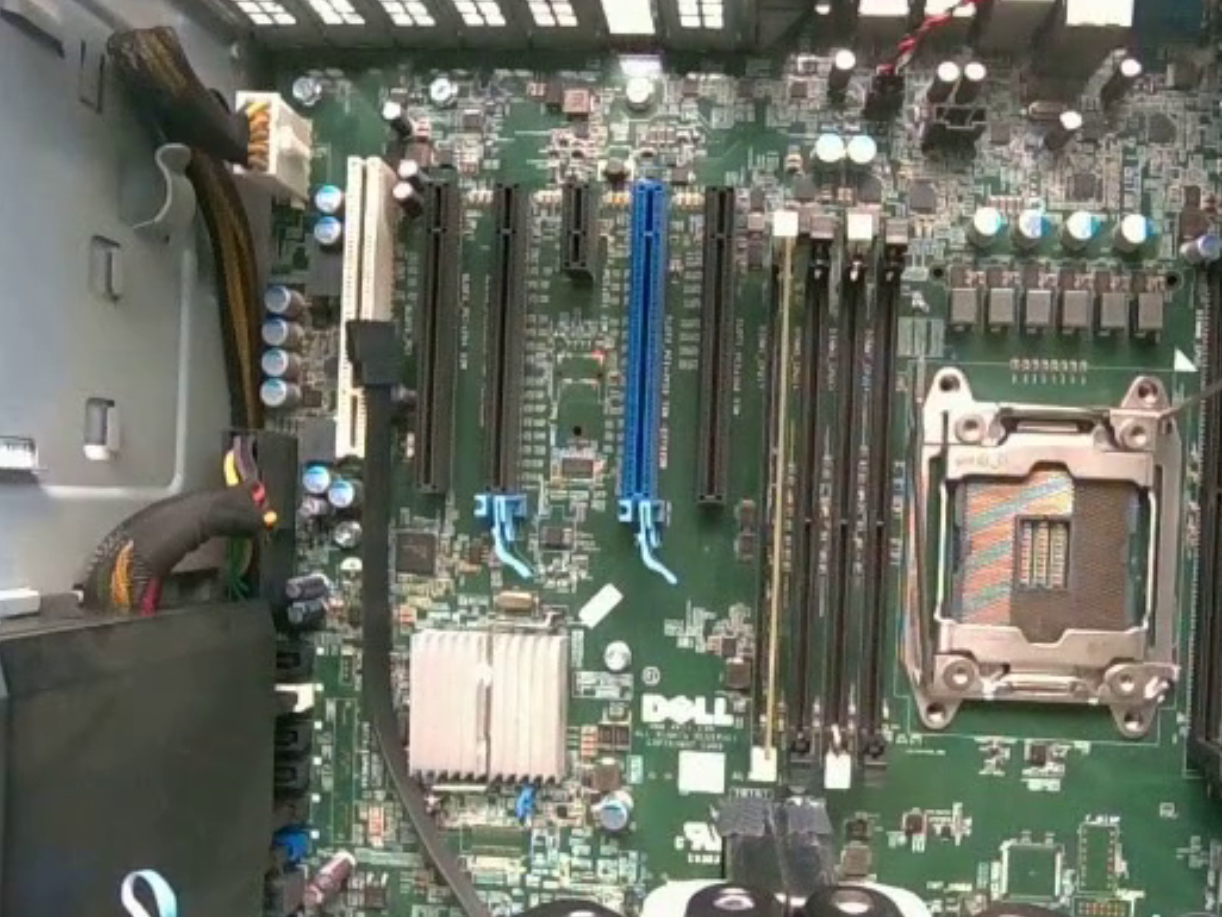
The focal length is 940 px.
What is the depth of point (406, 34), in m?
0.270
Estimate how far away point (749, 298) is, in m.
0.273
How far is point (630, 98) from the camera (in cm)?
27.2
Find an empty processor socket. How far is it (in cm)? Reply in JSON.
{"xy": [1042, 537], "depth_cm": 26.7}
